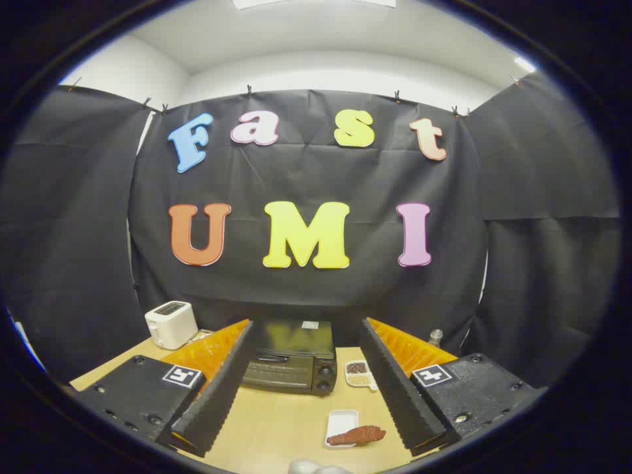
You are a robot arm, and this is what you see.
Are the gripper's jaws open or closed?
Open

what is distance between the point at [291, 362] and point [340, 297]
[cm] Answer in a sentence.
The real-world distance between the point at [291, 362] and point [340, 297] is approximately 47.2 centimeters.

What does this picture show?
A fisheye view of a robot gripper over a table with kitchen items, in front of a black curtain with colourful letters on it.

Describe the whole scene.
A two-fingered gripper with black and orange jaws reaches over a light wooden table holding a dark toaster oven, a white appliance, and a white tray with a reddish-brown food-like item. Behind the table, black cloth hangs across the walls, with large colourful letters spelling "Fast UMI".

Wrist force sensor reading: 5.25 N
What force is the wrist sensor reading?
5.25 N

